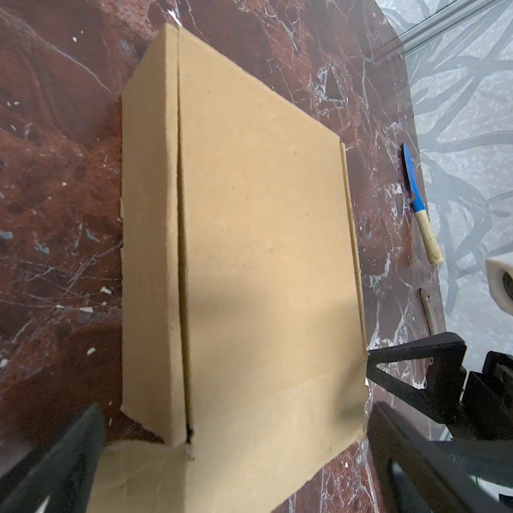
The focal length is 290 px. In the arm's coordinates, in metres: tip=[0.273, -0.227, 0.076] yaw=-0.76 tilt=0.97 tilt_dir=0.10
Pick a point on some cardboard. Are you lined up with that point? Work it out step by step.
Cardboard: at (244, 346)
Spot straight below the gripper: (200, 410)
Offset right in the picture ≈ 0.021 m
Offset up in the picture ≈ 0.020 m
Picture right, in the arm's axes = (cos(yaw), sin(yaw)) = (cos(-0.76), sin(-0.76)) = (0.725, -0.689)
Picture up, in the arm's axes = (-sin(yaw), cos(yaw)) = (0.689, 0.725)
Move = offset right × picture right + offset up × picture up = 0.021 × (0.725, -0.689) + 0.020 × (0.689, 0.725) = (0.029, 0.000) m
Target = tip + move = (0.273, -0.227) + (0.029, 0.000) = (0.302, -0.227) m
Length of the move = √(0.029² + 0.000²) = 0.029 m
Lined up (within 0.02 m)? 0.029 ≥ 0.02, so no
